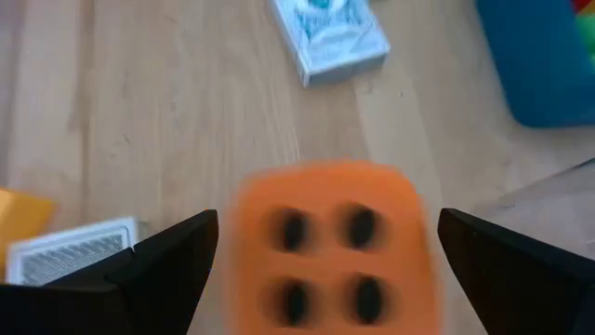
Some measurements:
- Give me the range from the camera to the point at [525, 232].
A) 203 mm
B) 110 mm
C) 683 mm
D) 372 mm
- A)
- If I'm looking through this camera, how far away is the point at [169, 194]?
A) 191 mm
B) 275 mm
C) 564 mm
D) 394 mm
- A)
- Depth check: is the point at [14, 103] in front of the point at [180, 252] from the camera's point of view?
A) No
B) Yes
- A)
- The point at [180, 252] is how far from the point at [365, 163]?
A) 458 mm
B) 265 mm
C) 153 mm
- C)
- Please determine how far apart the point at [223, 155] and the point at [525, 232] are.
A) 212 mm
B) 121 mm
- A)
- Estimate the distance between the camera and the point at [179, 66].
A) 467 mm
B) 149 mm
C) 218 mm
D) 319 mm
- C)
